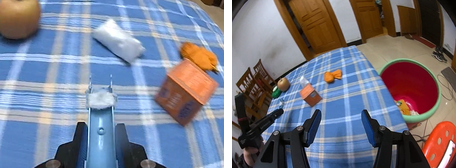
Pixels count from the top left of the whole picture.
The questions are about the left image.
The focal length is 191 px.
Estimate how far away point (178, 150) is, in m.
0.17
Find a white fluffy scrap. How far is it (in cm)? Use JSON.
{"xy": [101, 100], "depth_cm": 12.8}
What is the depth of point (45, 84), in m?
0.20
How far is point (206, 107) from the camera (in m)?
0.21
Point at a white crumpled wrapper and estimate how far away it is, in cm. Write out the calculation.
Pixel: (118, 40)
Edge pixels: (110, 51), (126, 30)
Size in pixels = sqrt((126 - 110)^2 + (51 - 30)^2) = 26 px
Real size ≈ 3.4 cm
Distance = focal length * real size / size in pixels = 191 * 3.4 / 26 = 25.0 cm
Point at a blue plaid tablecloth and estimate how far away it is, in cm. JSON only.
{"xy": [13, 107], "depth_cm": 18.0}
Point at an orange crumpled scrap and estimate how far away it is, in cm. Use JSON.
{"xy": [198, 56], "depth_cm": 24.7}
